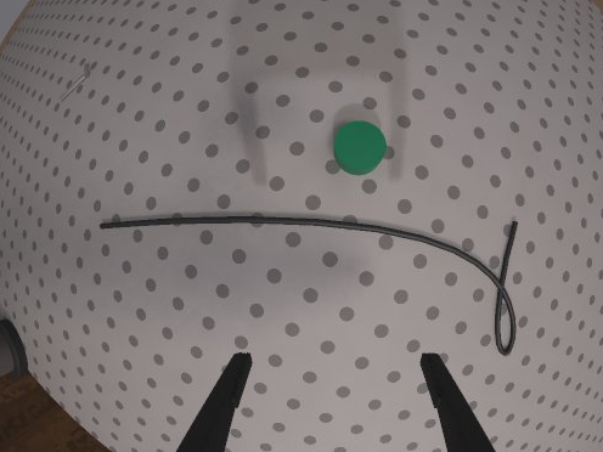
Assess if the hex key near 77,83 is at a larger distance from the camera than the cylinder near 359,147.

Yes

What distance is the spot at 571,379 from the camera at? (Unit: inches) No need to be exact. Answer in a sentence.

The spot at 571,379 has a depth from the camera of 7in.

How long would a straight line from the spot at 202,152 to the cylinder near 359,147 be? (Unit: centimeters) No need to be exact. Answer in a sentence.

Measured point to point, the spot at 202,152 and the cylinder near 359,147 are 13cm apart.

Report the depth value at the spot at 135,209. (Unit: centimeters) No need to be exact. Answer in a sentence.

The estimated depth of the spot at 135,209 from the camera is 23cm.

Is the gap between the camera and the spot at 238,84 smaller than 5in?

No

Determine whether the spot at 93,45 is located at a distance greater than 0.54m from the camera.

No

